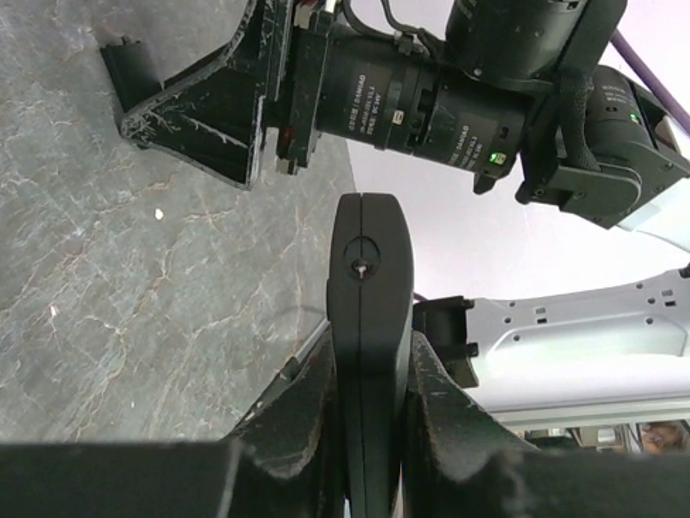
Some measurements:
the spot at pixel column 566, row 254 z-depth - 0.789m
the spot at pixel column 252, row 402 z-depth - 0.407m
the spot at pixel column 44, row 180 z-depth - 0.255m
the spot at pixel column 594, row 275 z-depth - 0.792m
the spot at pixel column 86, row 402 z-depth - 0.259m
the spot at pixel column 154, row 106 z-depth - 0.290m
distance camera to the spot at pixel column 539, row 275 - 0.809m
3D dist the spot at pixel column 539, row 275 to the spot at pixel column 154, row 106 - 0.655m
